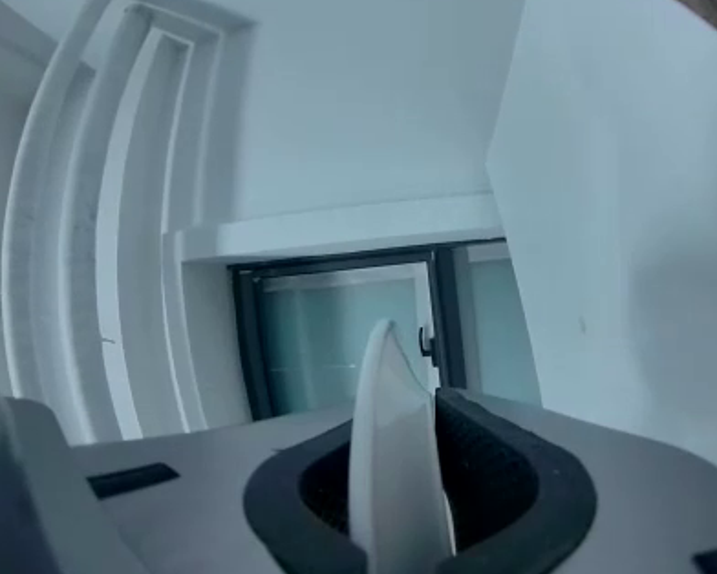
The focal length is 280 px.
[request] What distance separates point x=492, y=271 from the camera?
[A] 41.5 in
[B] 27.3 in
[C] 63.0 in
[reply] [A]
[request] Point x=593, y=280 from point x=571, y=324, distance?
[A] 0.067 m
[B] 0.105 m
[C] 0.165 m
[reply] [B]
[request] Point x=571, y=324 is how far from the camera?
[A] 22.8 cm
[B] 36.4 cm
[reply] [B]
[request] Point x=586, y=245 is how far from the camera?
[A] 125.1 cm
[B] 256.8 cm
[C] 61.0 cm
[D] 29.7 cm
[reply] [D]
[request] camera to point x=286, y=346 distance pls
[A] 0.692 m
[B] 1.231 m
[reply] [B]
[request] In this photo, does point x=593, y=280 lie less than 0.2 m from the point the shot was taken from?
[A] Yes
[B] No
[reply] [B]
